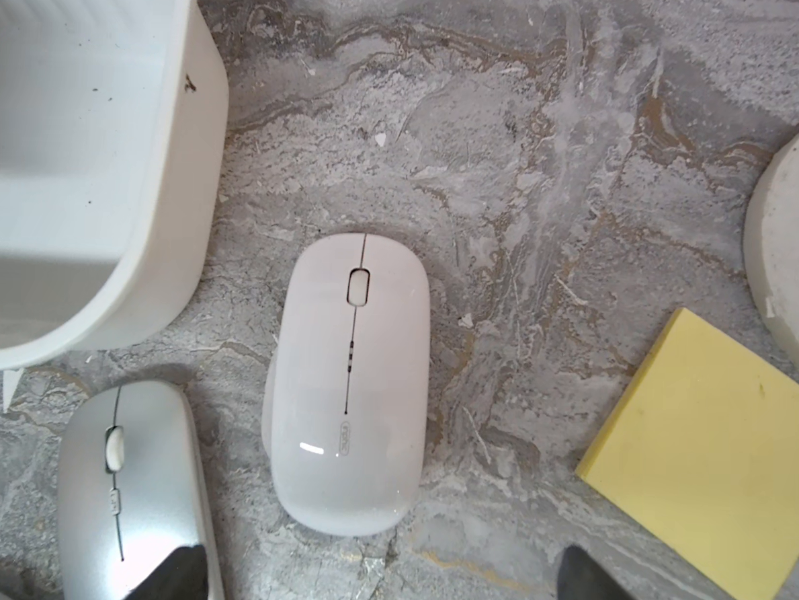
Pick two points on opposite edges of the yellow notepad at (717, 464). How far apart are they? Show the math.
Actual size ≈ 7.6 cm
Opposite edges: (665, 542), (780, 372)
Size in pixels = sqrt((780 - 665)^2 + (542 - 372)^2) = 205 px
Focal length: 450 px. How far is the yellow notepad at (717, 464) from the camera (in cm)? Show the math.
Distance from the camera = focal length * actual size / size in pixels = 450 * 7.6 / 205 = 16.7 cm
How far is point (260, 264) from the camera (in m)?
0.204
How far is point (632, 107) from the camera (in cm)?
20.1
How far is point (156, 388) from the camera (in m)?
0.185
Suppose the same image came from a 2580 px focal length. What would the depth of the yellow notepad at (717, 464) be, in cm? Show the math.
Distance from the camera = focal length * actual size / size in pixels = 2580 * 7.6 / 205 = 95.6 cm
